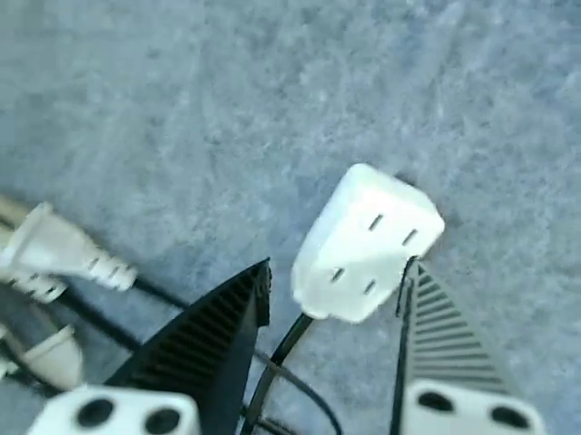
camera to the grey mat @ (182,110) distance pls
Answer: 12.8cm
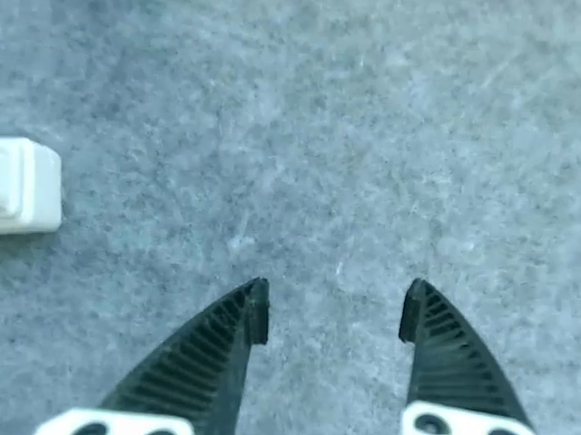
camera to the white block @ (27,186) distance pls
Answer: 13.3cm
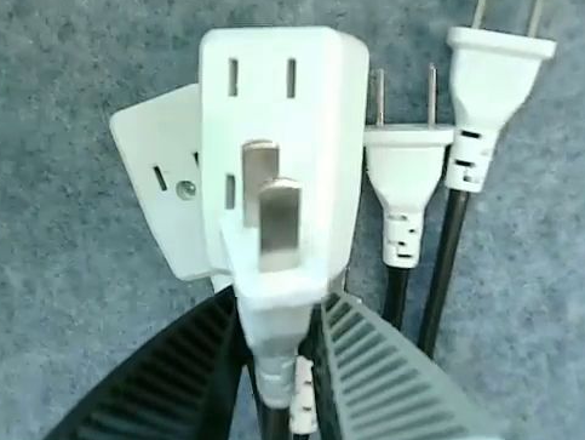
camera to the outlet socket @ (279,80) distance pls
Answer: 10.6cm
